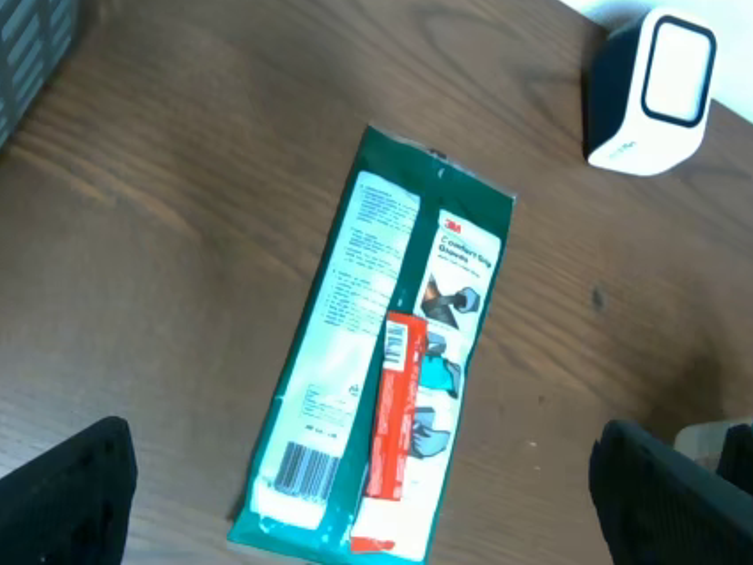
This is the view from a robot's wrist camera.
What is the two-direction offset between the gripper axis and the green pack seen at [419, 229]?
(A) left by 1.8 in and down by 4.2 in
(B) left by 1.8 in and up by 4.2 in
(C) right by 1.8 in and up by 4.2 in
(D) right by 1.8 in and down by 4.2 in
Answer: D
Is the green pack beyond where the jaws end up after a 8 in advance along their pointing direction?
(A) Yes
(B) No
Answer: A
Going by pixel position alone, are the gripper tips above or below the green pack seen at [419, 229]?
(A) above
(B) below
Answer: B
